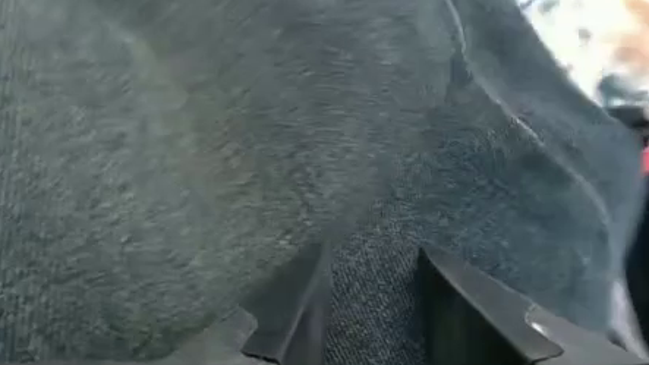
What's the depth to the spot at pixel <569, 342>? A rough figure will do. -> Approx. 6 centimetres
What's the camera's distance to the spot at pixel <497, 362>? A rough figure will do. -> Approx. 7 centimetres
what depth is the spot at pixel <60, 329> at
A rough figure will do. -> Approx. 8 centimetres
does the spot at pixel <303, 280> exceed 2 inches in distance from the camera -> Yes
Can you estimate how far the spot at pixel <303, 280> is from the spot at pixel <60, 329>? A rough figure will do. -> Approx. 4 centimetres
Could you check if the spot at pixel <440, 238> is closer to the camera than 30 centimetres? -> Yes
